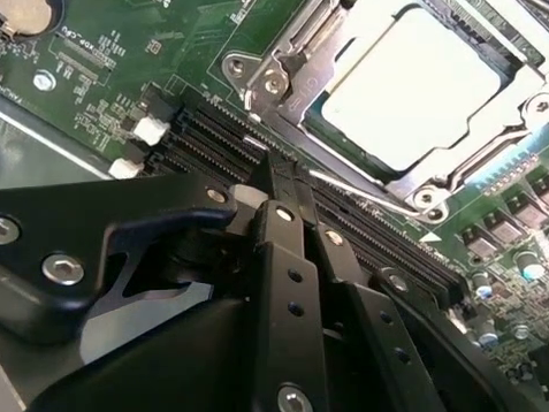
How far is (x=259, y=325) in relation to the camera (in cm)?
7.6

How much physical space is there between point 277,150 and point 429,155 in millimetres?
52

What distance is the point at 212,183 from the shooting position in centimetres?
11.6

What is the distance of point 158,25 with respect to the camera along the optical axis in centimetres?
14.3

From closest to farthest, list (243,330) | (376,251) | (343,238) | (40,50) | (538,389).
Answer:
(243,330) → (343,238) → (40,50) → (376,251) → (538,389)

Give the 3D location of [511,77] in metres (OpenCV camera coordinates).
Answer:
(0.071, -0.038, 0.139)

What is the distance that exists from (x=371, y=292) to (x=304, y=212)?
0.121 ft

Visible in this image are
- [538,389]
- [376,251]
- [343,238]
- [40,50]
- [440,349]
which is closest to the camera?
[440,349]

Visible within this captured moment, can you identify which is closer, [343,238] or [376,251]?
[343,238]

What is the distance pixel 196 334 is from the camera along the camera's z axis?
7.5 cm

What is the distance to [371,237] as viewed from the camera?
18.7 centimetres

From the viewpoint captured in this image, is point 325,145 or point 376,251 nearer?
point 325,145

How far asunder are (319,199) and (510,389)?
0.095m

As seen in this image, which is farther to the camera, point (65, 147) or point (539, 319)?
point (539, 319)

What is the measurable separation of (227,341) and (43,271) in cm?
3.2

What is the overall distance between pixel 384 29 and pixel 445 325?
83mm

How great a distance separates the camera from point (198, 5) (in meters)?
0.139

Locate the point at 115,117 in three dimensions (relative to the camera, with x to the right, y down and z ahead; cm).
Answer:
(-5.8, -3.2, 16.5)

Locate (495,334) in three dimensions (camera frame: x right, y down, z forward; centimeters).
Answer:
(9.9, 5.8, 20.9)

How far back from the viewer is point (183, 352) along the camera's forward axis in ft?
0.231

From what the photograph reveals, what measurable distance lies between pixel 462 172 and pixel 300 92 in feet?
0.210

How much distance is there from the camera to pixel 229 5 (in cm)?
13.8

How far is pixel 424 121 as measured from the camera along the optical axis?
0.149 metres
